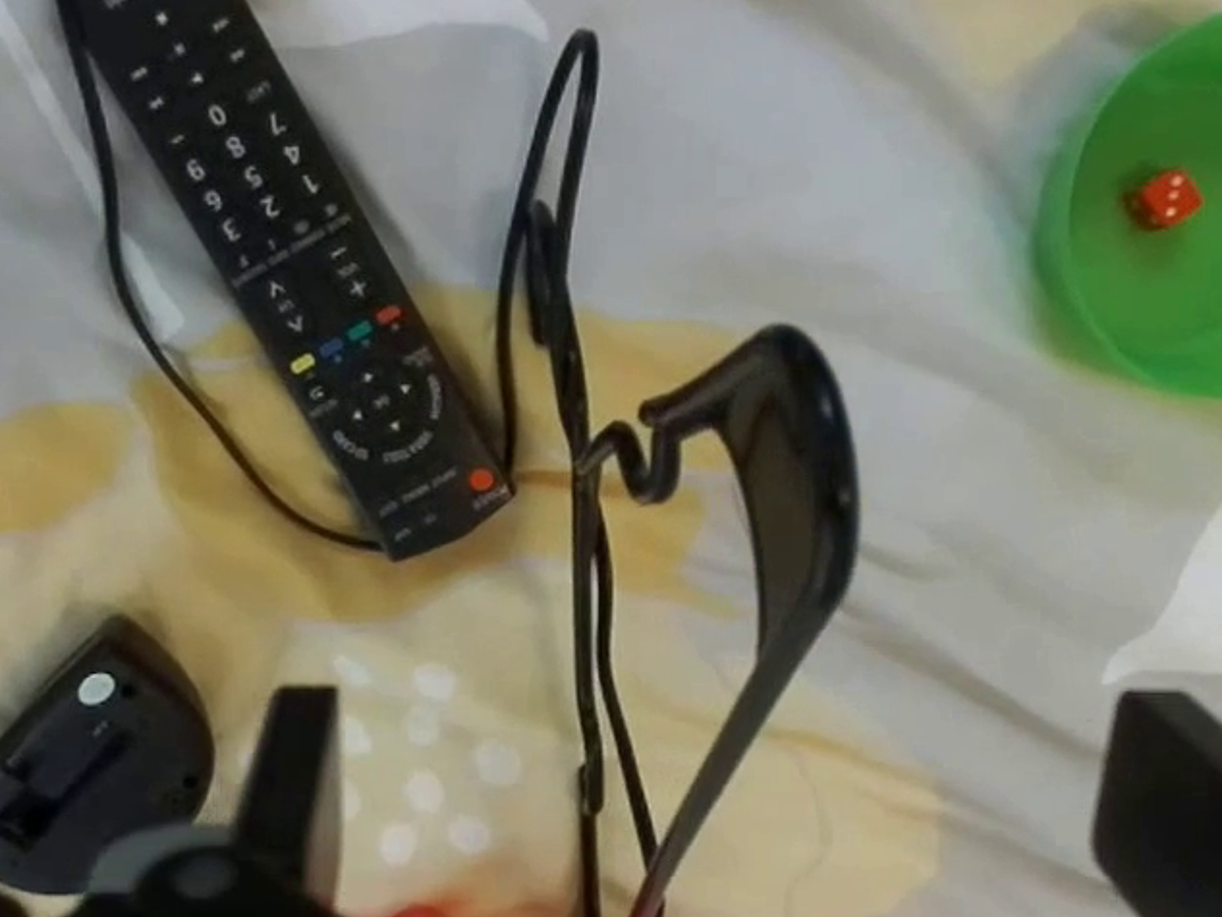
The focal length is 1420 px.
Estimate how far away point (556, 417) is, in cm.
47.9
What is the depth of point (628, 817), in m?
0.516
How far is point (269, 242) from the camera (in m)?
0.449
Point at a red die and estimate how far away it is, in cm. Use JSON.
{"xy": [1163, 203], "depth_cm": 46.2}
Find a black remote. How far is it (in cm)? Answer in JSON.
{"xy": [176, 45], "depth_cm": 43.3}
